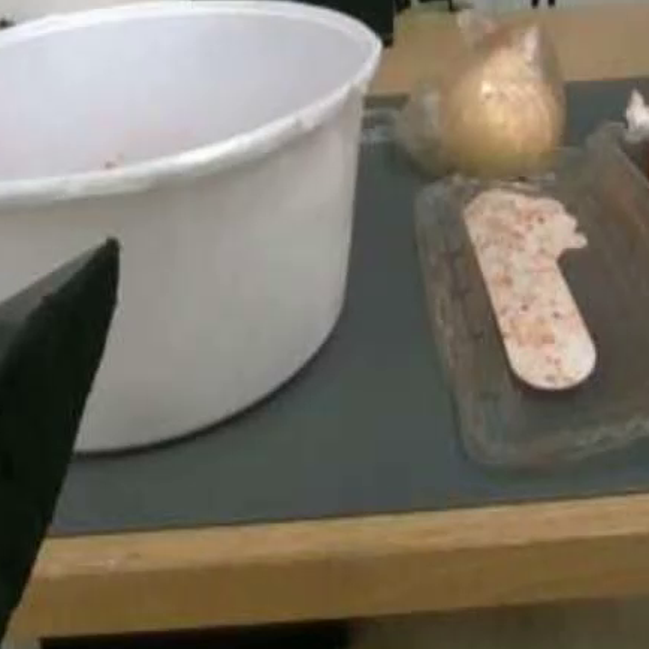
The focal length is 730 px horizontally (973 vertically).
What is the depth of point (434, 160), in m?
0.461
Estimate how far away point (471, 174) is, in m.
0.453
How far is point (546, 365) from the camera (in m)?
0.304
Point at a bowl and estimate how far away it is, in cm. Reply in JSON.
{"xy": [115, 193], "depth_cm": 23.3}
